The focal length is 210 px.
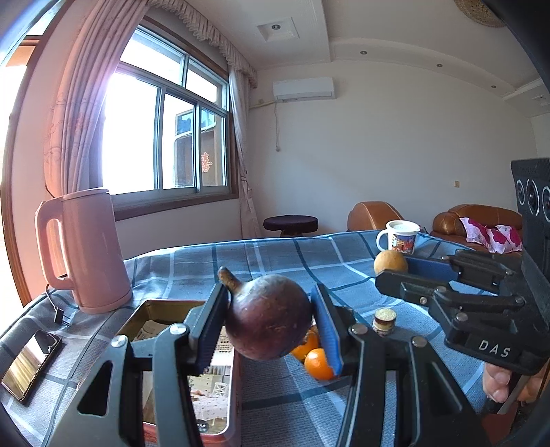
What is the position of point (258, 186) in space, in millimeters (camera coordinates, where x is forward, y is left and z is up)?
(2704, 139, 635)

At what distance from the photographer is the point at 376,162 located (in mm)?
2219

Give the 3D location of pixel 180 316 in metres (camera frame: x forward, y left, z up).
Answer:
(0.279, 0.133, -0.122)

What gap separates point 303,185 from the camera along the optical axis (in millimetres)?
2550

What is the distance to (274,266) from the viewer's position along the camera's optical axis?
18.92 inches

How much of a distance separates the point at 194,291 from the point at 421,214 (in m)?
2.79

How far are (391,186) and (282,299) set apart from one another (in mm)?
2680

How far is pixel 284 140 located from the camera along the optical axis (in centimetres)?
248.9

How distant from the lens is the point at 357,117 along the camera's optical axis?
2.15 metres

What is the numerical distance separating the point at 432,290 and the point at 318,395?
0.15 m

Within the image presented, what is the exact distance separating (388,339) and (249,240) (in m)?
0.47

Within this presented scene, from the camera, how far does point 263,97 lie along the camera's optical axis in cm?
240.9

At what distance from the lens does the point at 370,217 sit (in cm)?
139.4

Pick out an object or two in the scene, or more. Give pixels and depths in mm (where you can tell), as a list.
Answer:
- open pink tin box (162,315): 276 mm
- small jar (384,318): 236 mm
- dark purple mangosteen (270,325): 90 mm
- phone (29,364)
- pink kettle (84,251)

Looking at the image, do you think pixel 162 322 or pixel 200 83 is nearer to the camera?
pixel 162 322

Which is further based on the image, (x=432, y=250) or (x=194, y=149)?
(x=194, y=149)

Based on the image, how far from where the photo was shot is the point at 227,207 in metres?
2.29

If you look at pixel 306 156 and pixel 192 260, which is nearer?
pixel 192 260
